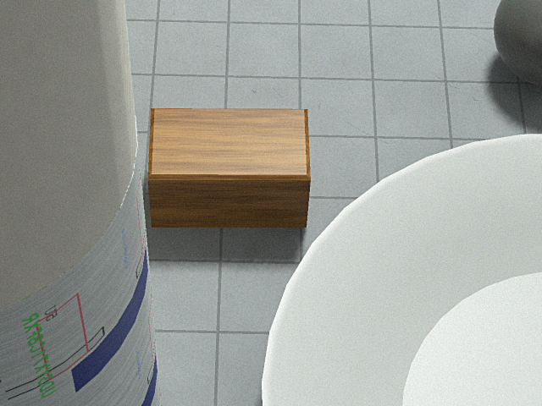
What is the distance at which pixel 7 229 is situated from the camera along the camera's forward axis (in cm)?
23.1

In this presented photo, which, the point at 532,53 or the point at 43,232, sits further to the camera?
the point at 532,53

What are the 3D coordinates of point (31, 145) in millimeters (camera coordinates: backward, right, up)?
(-219, -40, 10)

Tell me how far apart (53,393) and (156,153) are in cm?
15.5

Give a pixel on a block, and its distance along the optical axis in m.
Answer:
(229,167), 0.426 m

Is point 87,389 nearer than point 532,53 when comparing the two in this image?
Yes

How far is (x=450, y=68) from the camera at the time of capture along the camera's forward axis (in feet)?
1.616

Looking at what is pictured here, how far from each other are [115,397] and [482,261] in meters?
0.166

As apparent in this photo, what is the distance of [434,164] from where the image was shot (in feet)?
1.436

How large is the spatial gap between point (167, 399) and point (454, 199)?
0.379 ft

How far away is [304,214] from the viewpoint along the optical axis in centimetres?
44.1

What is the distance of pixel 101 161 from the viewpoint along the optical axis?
24.4cm

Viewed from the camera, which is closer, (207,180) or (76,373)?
(76,373)

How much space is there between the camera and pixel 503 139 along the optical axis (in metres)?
0.444

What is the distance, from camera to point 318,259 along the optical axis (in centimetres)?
41.5

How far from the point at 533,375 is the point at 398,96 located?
122 millimetres

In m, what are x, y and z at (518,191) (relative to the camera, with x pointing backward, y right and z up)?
(-0.441, 0.083, 0.004)

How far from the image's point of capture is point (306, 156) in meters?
0.430
